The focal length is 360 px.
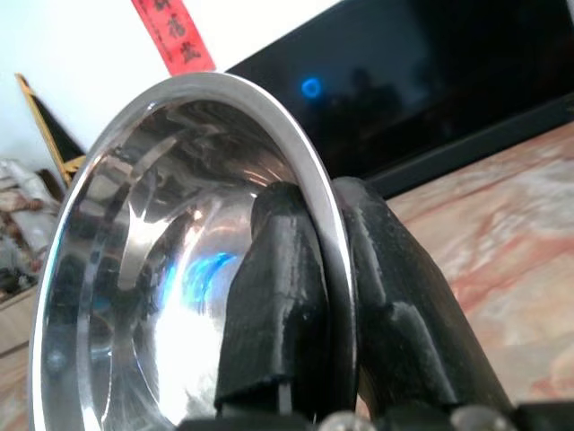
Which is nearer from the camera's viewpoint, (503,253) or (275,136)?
(275,136)

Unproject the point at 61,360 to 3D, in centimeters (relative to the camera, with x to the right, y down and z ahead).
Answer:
(-8.6, 5.9, 13.9)

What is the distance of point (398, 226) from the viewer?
0.225 feet

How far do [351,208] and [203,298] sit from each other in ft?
0.306

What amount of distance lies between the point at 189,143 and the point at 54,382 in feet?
0.340

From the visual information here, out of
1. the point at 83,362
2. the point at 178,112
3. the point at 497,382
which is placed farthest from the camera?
the point at 83,362

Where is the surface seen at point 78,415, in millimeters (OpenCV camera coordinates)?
(-75, 76, 132)

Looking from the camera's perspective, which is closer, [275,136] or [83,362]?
[275,136]

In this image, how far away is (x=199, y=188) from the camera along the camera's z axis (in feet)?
0.474

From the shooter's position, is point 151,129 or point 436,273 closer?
point 436,273

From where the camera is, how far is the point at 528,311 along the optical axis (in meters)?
0.307

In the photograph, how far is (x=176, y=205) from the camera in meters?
0.150

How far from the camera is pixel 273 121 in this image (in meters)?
0.081

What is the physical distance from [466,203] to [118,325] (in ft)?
1.834

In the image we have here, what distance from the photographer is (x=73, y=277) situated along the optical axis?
149mm

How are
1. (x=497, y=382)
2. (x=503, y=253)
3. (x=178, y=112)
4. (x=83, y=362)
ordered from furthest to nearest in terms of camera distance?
1. (x=503, y=253)
2. (x=83, y=362)
3. (x=178, y=112)
4. (x=497, y=382)

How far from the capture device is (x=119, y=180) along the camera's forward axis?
14.6 cm

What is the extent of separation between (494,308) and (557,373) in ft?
0.304

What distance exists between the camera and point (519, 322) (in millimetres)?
301

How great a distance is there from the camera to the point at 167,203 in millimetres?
151

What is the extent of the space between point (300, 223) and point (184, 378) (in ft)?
0.339

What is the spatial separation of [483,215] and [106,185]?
514 mm

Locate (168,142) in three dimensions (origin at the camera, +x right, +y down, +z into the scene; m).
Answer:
(-0.043, -0.026, 0.134)
